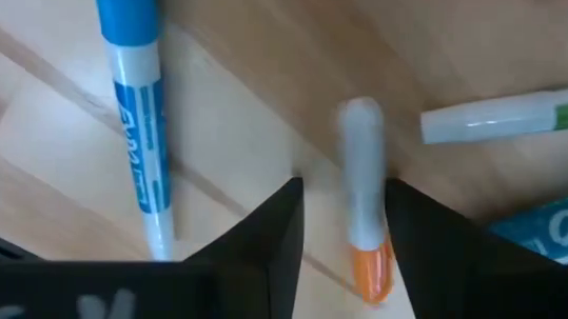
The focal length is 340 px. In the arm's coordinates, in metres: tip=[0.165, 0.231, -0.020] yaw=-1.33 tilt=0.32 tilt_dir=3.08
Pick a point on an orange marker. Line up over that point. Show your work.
Orange marker: pixel (361, 133)
Going straight down, the gripper lands at: (347, 189)
Offset right in the picture: about 0.002 m
Offset up in the picture: about 0.029 m
Picture right, in the arm's axes = (cos(yaw), sin(yaw)) = (cos(-1.33), sin(-1.33)) = (0.238, -0.971)
Picture up, in the arm's axes = (-sin(yaw), cos(yaw)) = (0.971, 0.238)
Move = offset right * picture right + offset up * picture up = 0.002 * (0.238, -0.971) + 0.029 * (0.971, 0.238) = (0.029, 0.005) m
New position = tip + move = (0.165, 0.231) + (0.029, 0.005) = (0.194, 0.236) m
Distance to move = sqrt(0.029^2 + 0.005^2) = 0.029 m
Lined up to begin with (within 0.02 m)? 0.029 >= 0.02, so no
